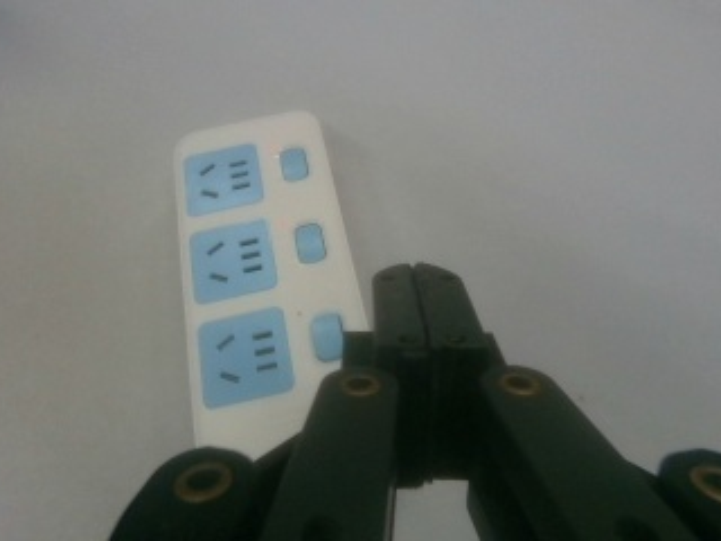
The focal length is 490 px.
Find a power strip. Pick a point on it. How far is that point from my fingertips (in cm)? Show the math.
Where the fingertips would meet: pixel (407, 299), depth ≈ 11.2 cm
Power strip: pixel (271, 287), depth ≈ 19.7 cm
Ahead = object depth - fingertip depth = 19.7 - 11.2 = 8.5 cm
Right of the fingertips ≈ -4.8 cm
Down from the fingertips ≈ 0.0 cm
Straight-line distance = sqrt(ahead^2 + right^2 + down^2) = sqrt(8.5^2 + (-4.8)^2 + 0.0^2) = 9.8 cm
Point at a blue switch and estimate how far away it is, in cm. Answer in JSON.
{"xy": [327, 323], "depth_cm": 18.9}
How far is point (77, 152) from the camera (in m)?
0.268
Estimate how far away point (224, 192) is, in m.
0.218
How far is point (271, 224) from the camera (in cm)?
21.0
